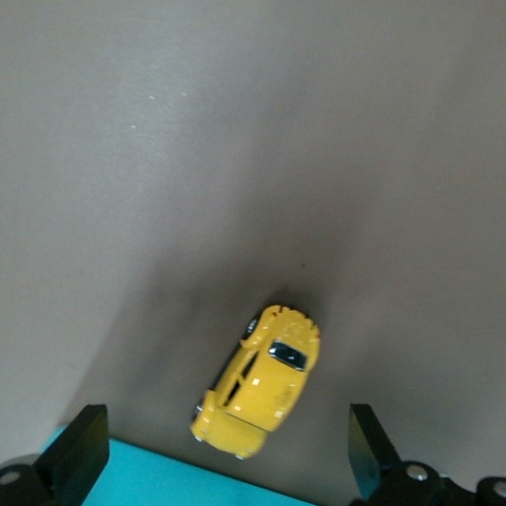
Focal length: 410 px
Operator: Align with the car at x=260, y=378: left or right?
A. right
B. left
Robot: A. right
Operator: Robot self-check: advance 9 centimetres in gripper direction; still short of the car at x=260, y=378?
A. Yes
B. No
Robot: B. No
